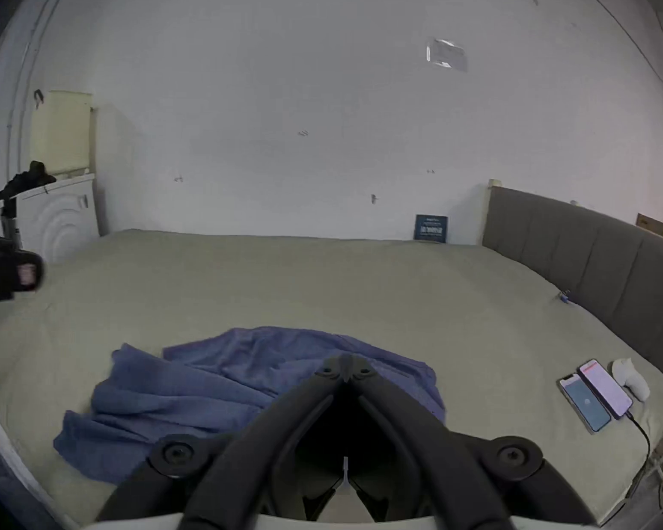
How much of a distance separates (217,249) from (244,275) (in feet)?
0.97

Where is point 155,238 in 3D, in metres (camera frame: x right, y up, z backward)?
(-0.863, 0.112, -0.993)

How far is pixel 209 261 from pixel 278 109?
0.71 meters

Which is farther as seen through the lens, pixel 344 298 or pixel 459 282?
pixel 459 282

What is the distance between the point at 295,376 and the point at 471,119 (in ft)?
4.26

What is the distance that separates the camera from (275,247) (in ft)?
3.12

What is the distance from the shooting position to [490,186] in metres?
1.00

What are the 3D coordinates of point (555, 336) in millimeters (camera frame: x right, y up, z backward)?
(520, -182, -392)

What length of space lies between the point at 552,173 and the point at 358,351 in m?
1.60

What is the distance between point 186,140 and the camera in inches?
37.72

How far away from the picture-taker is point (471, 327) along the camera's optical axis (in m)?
0.47

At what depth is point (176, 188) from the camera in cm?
104.8

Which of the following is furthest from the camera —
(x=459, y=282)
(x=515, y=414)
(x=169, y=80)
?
(x=169, y=80)

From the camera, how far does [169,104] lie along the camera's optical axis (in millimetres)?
875

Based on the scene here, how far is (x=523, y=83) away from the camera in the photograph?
2.651 ft

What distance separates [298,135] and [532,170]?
1319 mm

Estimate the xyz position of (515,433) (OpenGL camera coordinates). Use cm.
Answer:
(26.2, -25.7, -23.1)

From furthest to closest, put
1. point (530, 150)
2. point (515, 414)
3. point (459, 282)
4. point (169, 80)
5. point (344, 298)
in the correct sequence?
1. point (530, 150)
2. point (169, 80)
3. point (459, 282)
4. point (344, 298)
5. point (515, 414)

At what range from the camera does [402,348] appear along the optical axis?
1.408 feet

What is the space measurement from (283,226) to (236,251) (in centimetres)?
31.1

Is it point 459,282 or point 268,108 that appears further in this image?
point 268,108

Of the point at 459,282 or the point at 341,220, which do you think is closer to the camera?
the point at 459,282

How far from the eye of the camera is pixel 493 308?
0.53 m
